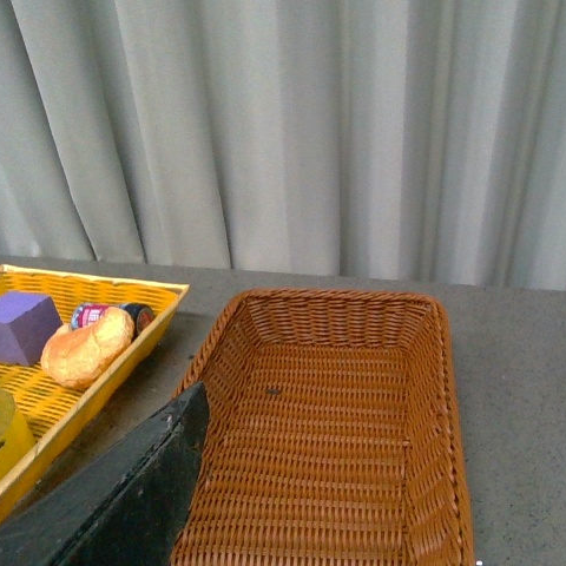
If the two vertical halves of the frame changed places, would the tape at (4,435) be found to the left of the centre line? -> no
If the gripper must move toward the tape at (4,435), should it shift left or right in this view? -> left
